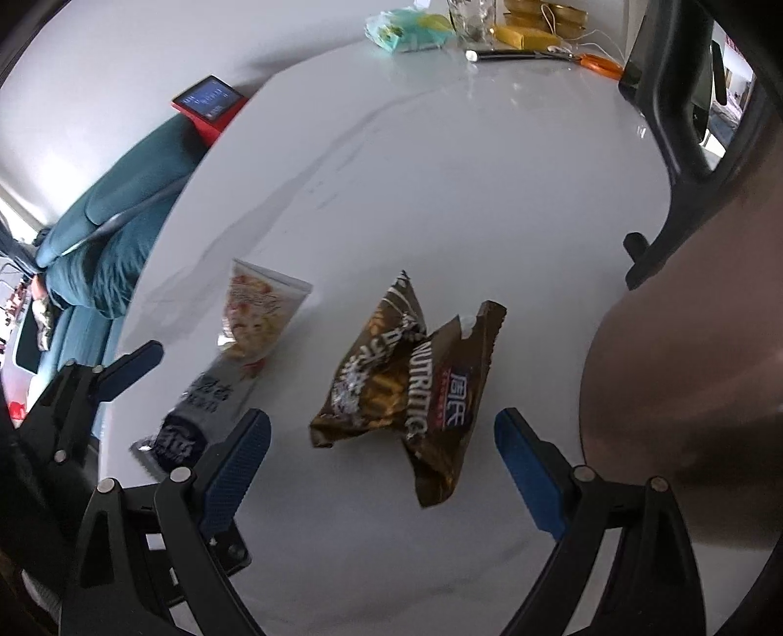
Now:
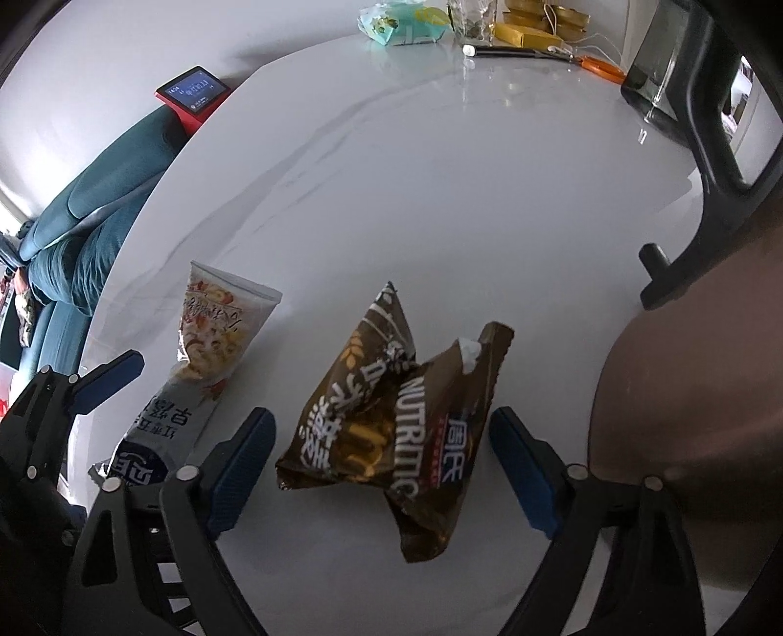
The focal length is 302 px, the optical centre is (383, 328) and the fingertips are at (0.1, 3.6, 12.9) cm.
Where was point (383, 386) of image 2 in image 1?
[400, 352]
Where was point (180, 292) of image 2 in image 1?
[218, 286]
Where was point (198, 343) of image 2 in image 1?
[242, 326]
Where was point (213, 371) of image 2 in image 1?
[255, 349]
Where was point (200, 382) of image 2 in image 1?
[243, 359]
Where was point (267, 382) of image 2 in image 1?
[300, 359]
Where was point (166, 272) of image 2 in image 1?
[201, 269]
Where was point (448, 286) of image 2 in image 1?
[453, 275]
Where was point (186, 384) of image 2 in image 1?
[230, 362]
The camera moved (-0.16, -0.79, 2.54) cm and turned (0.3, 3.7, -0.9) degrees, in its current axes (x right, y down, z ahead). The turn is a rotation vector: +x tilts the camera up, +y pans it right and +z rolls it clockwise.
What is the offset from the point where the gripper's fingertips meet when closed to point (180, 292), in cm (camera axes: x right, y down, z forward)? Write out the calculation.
Same point in image 1: (218, 286)
Lens distortion: too large to triangulate
Depth ≈ 17.1 cm
Right of the camera ≈ -13.9 cm
Down from the camera ≈ -2.4 cm
Offset = (right, down, depth) − fingertips = (-13.9, -2.4, 17.1) − (0.1, 3.6, 12.9) = (-14.0, -6.0, 4.2) cm
Would the fingertips close on that exact spot? no
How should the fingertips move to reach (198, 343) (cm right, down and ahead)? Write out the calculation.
Same point in image 1: (242, 326)
Lens distortion: too large to triangulate
Depth ≈ 11.4 cm
Right of the camera ≈ -8.1 cm
Down from the camera ≈ 0.7 cm
Offset = (right, down, depth) − fingertips = (-8.1, 0.7, 11.4) − (0.1, 3.6, 12.9) = (-8.2, -2.9, -1.5) cm
Would the fingertips close on that exact spot? no
